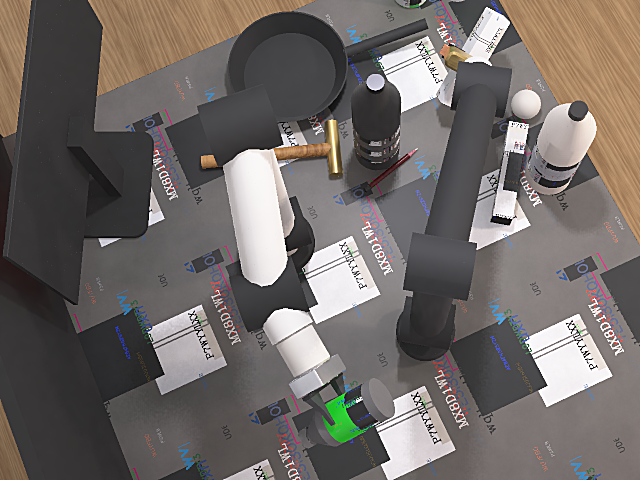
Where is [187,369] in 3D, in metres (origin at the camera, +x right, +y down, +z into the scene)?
(-0.248, 0.242, 1.831)

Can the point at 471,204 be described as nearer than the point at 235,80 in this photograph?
Yes

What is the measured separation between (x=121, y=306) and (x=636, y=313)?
3.170 ft

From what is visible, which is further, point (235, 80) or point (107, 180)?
point (235, 80)

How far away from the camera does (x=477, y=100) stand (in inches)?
61.52

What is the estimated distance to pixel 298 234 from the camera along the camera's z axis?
174.2cm

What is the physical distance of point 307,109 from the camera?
1.953 metres

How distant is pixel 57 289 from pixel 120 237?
297mm

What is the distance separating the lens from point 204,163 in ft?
6.283

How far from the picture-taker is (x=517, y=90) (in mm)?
1940

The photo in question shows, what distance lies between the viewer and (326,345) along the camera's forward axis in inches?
71.91

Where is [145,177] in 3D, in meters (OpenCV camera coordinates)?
(-0.344, -0.123, 1.929)

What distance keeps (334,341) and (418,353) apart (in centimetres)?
16.1

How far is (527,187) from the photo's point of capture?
1885 millimetres

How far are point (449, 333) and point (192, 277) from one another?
514 millimetres

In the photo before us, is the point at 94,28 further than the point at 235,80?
No

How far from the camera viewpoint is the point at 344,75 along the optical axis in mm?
1927

